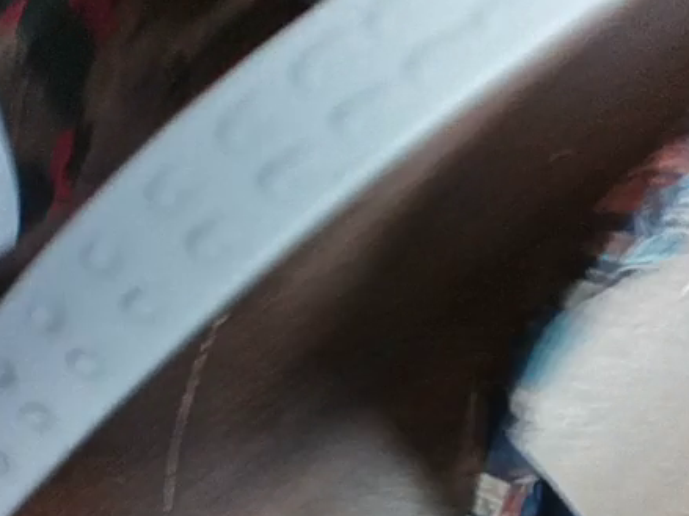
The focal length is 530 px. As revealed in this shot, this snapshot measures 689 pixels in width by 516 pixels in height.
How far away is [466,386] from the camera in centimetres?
12.4

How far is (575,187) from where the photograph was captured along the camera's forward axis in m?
0.121

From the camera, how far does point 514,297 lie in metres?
0.122

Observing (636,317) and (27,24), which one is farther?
(636,317)

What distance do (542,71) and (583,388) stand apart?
82 millimetres

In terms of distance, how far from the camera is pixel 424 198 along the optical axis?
0.389 ft

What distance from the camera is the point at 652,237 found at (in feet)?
0.404

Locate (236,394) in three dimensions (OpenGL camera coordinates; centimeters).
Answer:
(-2.6, -3.2, -12.0)

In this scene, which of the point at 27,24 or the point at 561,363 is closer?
the point at 27,24

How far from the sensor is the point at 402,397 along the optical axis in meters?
0.123

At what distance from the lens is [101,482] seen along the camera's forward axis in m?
0.120

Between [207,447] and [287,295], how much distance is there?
0.043m

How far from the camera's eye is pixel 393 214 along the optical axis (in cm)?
11.9

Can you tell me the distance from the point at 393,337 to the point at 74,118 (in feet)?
0.292

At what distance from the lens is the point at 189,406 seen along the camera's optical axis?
0.393ft

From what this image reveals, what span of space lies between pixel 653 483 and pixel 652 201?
8.6 centimetres

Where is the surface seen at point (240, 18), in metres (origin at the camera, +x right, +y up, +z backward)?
(-0.023, 0.051, -0.104)

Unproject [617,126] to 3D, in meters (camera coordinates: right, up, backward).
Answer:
(0.069, 0.035, -0.120)

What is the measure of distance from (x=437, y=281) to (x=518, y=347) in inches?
1.07

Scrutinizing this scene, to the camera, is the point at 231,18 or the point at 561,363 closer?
the point at 231,18

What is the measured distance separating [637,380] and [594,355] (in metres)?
0.018
